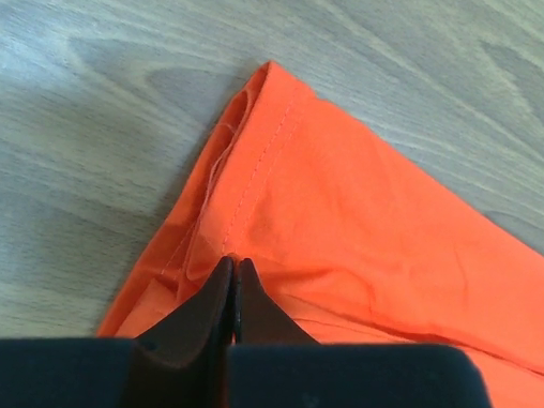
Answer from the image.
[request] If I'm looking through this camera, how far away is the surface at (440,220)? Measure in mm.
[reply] As far as I can tell, the surface at (440,220) is 213 mm from the camera.
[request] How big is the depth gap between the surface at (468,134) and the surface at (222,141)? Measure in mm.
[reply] The surface at (468,134) sits deeper in the scene than the surface at (222,141), by 52 mm.
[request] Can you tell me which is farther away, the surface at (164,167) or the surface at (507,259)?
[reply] Given the surface at (164,167) and the surface at (507,259), the farther one from the lens is the surface at (507,259).
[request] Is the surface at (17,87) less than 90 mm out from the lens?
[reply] no
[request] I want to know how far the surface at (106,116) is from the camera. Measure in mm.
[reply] From the lens, the surface at (106,116) is about 150 mm away.
